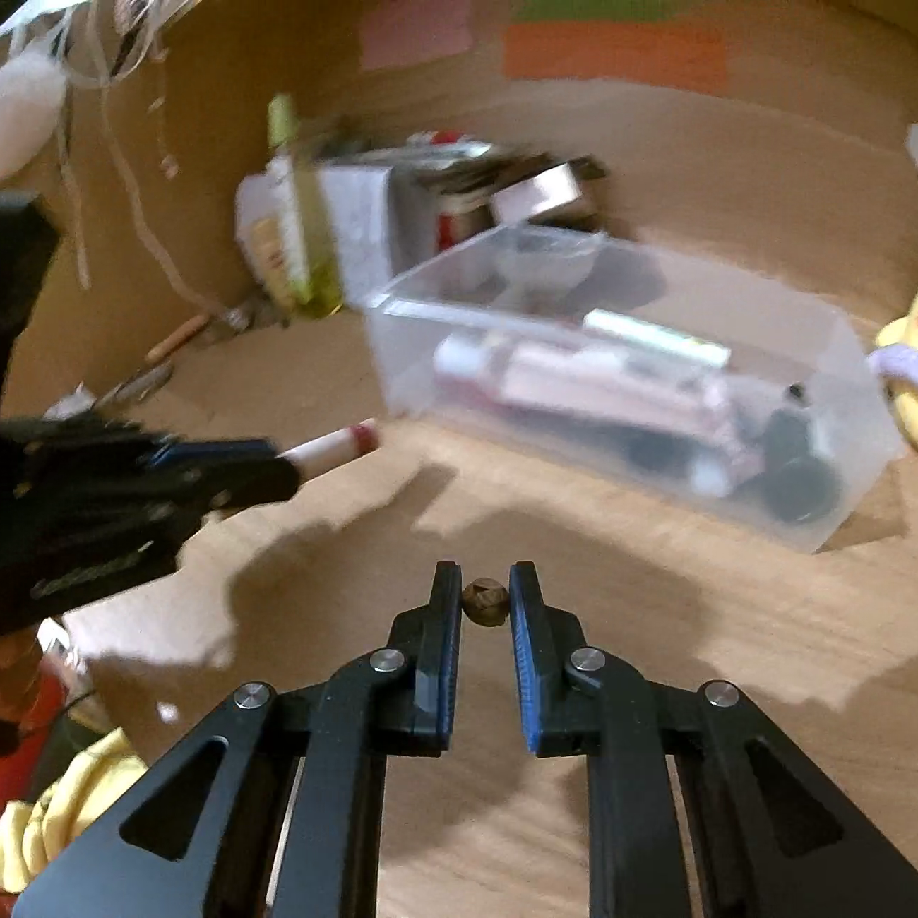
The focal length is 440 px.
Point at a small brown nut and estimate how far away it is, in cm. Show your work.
Pixel: (485, 597)
Opposite edges: (485, 577), (485, 626)
Span in pixels = 626 - 577 = 49 px
Actual span ≈ 1.3 cm
Depth = focal length · actual span / span in pixels = 440 · 1.3 / 49 = 11.7 cm
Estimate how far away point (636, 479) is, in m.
0.20
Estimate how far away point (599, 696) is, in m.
0.07
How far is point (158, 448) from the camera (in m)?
0.14
